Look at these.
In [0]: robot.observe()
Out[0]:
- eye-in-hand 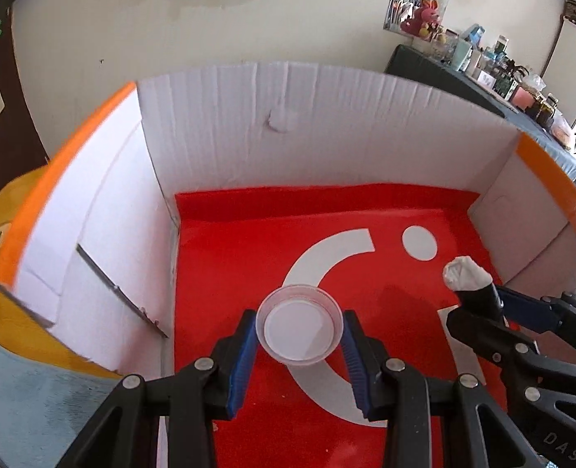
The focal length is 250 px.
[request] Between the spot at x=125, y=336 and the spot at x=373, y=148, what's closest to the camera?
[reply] spot at x=125, y=336
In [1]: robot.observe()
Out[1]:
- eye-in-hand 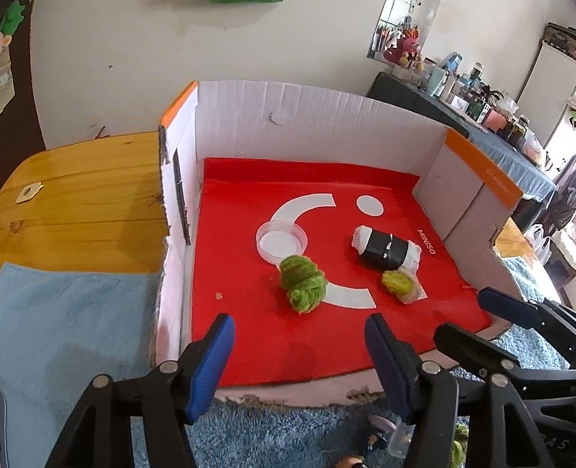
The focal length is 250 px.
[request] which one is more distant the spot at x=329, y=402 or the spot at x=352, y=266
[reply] spot at x=352, y=266
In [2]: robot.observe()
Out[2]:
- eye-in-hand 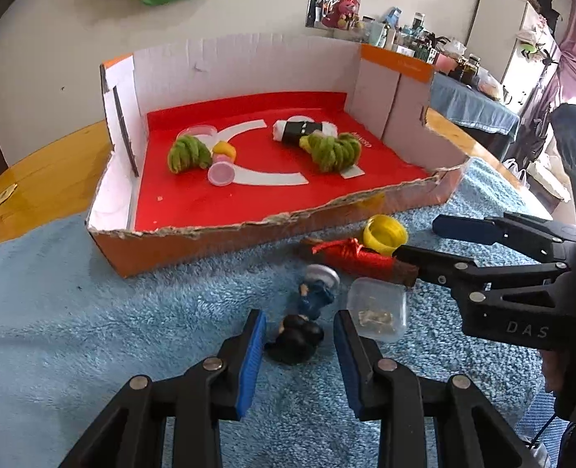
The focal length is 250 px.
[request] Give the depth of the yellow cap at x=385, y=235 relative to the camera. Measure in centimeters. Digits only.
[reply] 16.6
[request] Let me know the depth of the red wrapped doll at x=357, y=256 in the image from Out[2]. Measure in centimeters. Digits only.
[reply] 14.0
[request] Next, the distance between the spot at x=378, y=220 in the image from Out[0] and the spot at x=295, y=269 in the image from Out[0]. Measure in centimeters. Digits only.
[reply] 8.0
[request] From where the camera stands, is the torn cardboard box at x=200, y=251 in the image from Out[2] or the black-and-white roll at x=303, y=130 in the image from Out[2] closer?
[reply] torn cardboard box
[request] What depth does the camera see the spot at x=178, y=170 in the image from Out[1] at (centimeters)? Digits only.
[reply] 15.3
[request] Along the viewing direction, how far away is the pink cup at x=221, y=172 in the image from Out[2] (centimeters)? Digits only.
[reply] 18.4
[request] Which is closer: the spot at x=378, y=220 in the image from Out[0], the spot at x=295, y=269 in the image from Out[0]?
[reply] spot at x=295, y=269 in the image from Out[0]
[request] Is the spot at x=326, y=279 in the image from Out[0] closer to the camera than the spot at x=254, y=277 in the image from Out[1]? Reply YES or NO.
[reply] YES.
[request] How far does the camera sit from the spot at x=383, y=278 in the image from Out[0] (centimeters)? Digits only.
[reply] 16.1
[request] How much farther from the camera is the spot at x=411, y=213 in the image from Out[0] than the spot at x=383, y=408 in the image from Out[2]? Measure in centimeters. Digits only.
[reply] 14.0
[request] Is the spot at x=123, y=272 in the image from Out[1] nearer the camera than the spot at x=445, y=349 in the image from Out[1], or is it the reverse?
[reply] spot at x=445, y=349 in the image from Out[1]
